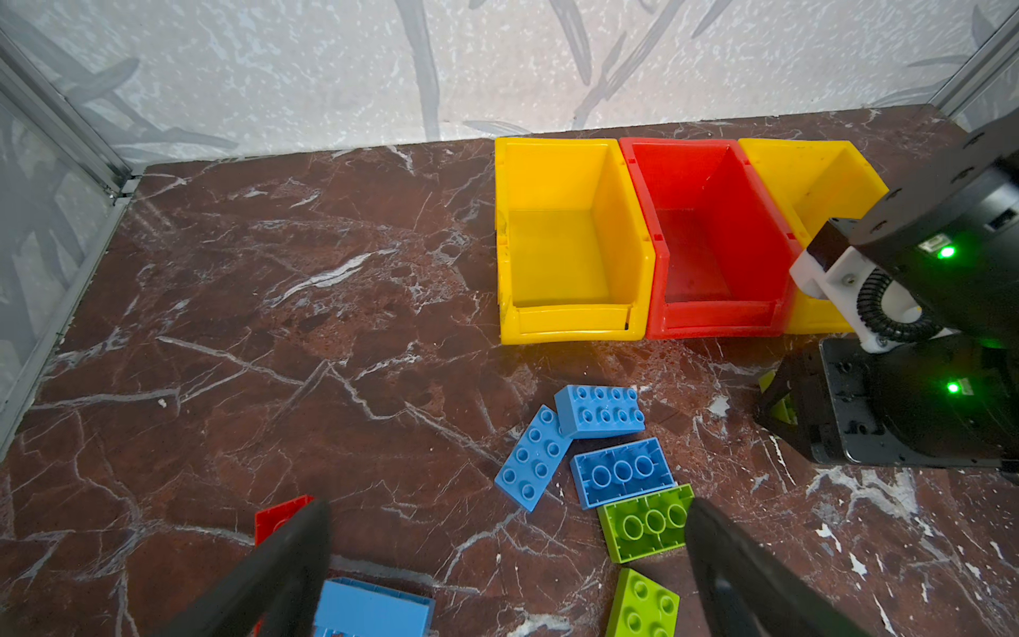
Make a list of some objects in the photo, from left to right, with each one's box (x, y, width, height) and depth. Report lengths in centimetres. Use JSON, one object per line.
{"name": "blue toy brick", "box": [314, 578, 121, 59], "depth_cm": 20.0}
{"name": "yellow plastic bin", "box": [495, 138, 160, 207], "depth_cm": 37.3}
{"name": "blue toy brick", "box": [495, 405, 76, 107], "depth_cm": 25.4}
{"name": "blue toy brick", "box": [555, 385, 90, 54], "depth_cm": 24.8}
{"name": "blue toy brick", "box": [571, 438, 105, 72], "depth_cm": 25.1}
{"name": "red plastic bin", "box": [620, 138, 182, 201], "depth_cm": 35.2}
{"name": "yellow plastic bin", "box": [739, 139, 149, 195], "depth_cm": 38.3}

